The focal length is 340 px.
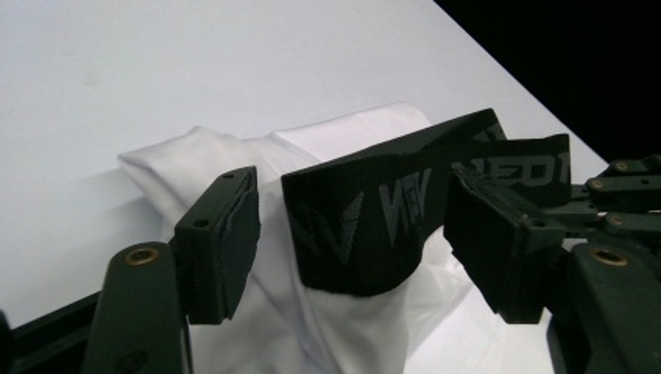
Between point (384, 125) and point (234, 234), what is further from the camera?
point (384, 125)

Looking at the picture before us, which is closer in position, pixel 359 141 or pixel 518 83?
pixel 359 141

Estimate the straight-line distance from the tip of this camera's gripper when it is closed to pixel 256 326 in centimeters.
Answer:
6.1

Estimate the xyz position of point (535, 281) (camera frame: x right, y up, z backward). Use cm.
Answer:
(4.4, -2.0, -7.3)

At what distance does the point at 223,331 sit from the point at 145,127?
10.3 cm

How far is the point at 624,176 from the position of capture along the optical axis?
0.18 metres

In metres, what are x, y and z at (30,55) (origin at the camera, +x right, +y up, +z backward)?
(-0.141, 0.062, -0.158)

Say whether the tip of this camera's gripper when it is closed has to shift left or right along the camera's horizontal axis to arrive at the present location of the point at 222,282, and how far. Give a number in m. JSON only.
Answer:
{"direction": "left", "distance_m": 0.033}

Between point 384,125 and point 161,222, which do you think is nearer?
point 161,222

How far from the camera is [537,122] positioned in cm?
36.5

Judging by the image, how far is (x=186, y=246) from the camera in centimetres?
7.0

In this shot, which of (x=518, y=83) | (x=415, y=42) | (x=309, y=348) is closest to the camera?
(x=309, y=348)

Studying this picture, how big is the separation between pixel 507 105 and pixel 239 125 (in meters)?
0.30

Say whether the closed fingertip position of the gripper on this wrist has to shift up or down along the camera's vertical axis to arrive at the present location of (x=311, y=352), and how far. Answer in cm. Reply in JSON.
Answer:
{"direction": "down", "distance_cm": 5.5}

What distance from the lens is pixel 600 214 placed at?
176 mm

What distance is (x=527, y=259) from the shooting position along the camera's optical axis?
7.1cm

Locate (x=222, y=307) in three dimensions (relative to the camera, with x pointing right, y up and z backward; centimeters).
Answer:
(-2.3, -2.6, -7.3)

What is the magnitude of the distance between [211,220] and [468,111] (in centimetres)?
29.4

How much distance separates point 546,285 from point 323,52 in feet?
0.77

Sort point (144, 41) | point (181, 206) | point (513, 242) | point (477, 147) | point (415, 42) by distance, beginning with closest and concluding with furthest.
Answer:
point (513, 242) < point (181, 206) < point (477, 147) < point (144, 41) < point (415, 42)

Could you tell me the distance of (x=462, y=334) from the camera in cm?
17.0

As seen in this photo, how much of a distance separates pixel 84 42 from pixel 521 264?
218mm

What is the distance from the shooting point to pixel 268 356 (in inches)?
4.92

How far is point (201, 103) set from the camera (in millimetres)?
184

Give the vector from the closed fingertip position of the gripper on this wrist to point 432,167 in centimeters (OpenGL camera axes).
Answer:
(3.5, 1.6, -3.3)

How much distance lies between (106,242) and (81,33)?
12.2cm

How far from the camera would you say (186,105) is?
0.588ft
